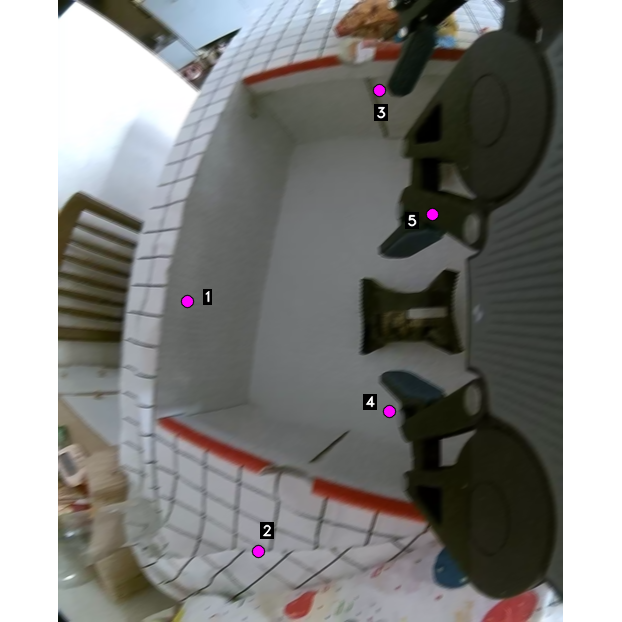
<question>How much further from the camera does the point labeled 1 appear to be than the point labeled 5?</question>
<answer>It's 4.2 inches deeper.</answer>
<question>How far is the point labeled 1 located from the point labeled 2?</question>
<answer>10.4 inches</answer>
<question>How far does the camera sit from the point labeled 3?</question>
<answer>That's 6.7 inches.</answer>
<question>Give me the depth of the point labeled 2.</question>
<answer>8.9 inches, roughly.</answer>
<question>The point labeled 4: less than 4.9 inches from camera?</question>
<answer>no</answer>
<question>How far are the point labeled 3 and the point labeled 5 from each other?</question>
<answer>6.8 inches</answer>
